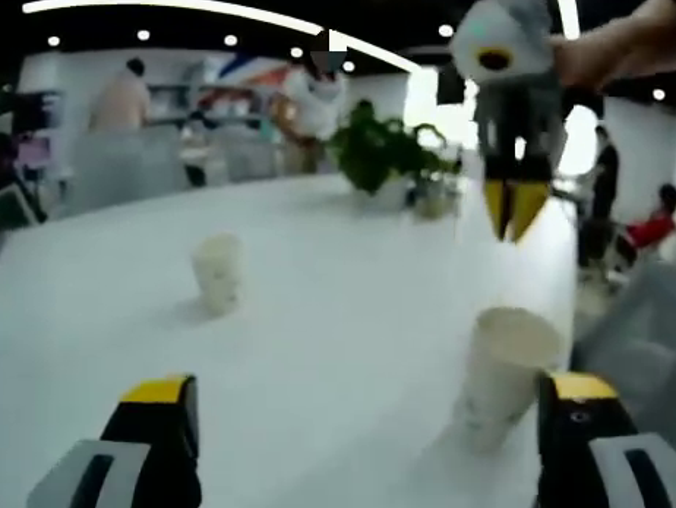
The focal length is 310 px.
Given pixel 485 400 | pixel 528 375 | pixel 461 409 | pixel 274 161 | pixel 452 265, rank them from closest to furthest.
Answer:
pixel 528 375
pixel 485 400
pixel 461 409
pixel 452 265
pixel 274 161

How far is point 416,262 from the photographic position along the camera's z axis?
56.0 centimetres

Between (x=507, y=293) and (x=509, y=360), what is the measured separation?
34.2cm

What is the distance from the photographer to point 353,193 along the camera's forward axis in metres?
1.109

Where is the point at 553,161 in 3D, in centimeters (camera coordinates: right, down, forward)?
(15.9, -6.8, 18.3)

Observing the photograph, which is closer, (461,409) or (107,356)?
(461,409)

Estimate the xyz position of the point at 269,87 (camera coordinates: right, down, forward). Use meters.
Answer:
(-1.304, -3.061, 5.078)

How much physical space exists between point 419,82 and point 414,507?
6.136m

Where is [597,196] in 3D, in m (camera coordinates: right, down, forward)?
(2.739, -0.590, 2.408)

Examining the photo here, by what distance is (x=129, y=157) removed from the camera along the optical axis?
894mm

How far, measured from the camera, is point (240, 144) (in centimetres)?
258.9

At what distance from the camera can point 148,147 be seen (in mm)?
945

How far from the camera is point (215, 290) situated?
0.359m

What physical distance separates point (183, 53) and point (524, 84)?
18.266ft

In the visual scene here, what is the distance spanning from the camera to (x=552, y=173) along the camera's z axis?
185mm

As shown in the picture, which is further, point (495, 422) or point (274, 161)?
point (274, 161)

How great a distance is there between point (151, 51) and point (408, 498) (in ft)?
18.376

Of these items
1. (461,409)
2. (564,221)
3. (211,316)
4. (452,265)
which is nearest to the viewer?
(461,409)

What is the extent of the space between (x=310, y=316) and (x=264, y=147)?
2.703 meters

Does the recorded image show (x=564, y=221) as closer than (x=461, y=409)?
No

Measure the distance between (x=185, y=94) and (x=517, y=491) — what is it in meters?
5.502

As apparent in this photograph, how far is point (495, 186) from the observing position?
211mm

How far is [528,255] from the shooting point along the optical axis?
62.8 cm
